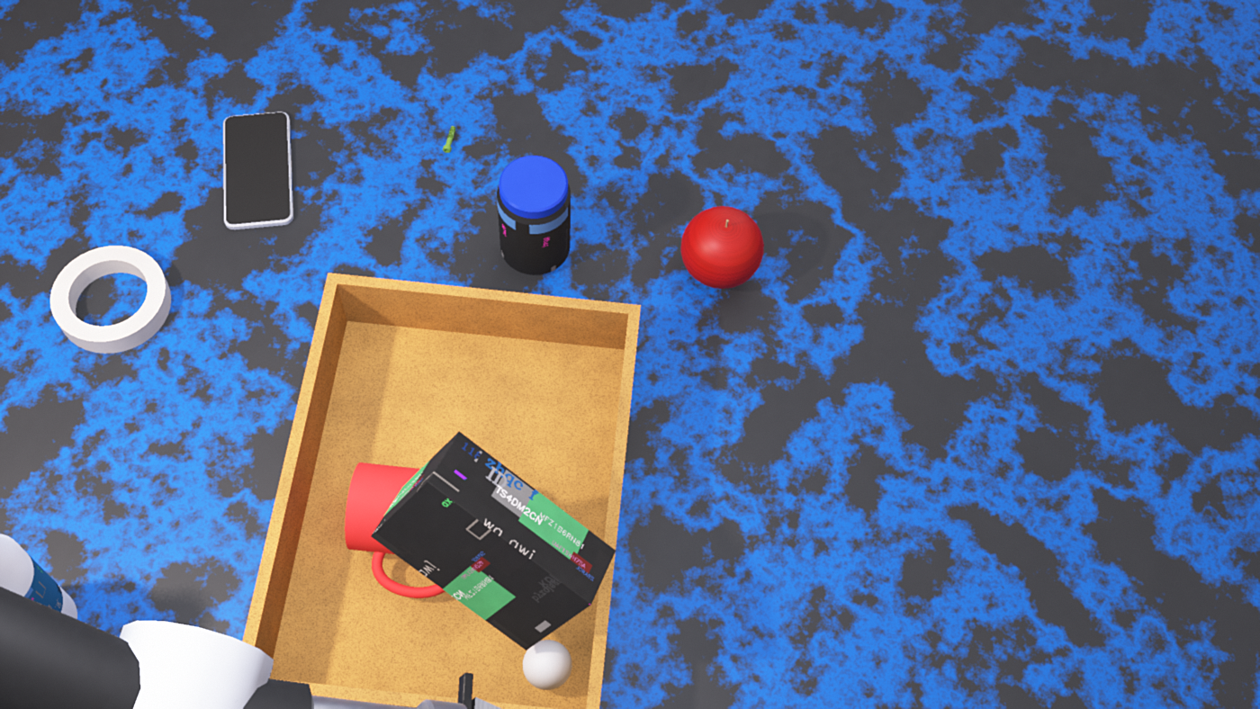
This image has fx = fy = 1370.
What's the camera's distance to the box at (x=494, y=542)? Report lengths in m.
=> 1.1m
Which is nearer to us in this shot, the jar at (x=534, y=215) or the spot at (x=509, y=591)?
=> the spot at (x=509, y=591)
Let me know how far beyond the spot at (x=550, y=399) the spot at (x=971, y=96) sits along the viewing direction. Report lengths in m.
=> 0.2m
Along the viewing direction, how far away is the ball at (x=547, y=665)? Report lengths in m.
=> 1.2m
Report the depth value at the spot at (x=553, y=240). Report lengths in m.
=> 1.4m
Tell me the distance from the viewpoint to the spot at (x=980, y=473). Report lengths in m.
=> 1.3m
